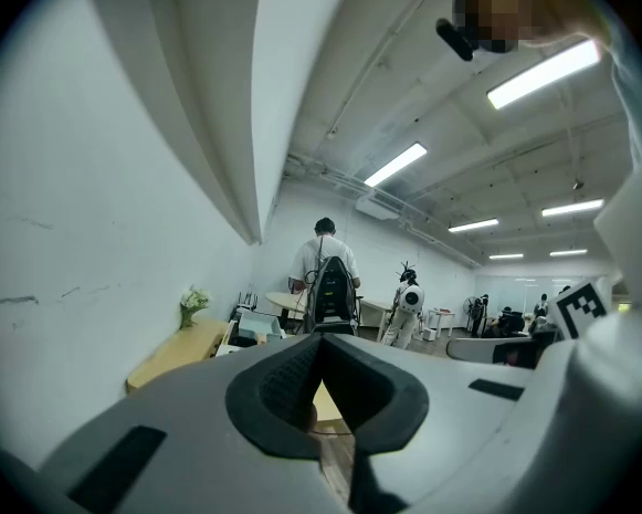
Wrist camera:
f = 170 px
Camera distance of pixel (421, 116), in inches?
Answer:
It's roughly 61.4 inches from the lens.
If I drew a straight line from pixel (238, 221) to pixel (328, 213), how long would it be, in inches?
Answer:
The distance is about 101.8 inches.
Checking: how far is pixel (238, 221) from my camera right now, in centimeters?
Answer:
Estimated at 127.2 centimeters.
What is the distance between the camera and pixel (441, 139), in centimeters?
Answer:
Roughly 180.8 centimeters.
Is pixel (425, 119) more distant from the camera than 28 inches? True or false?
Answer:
true
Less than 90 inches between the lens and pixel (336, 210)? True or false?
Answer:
false
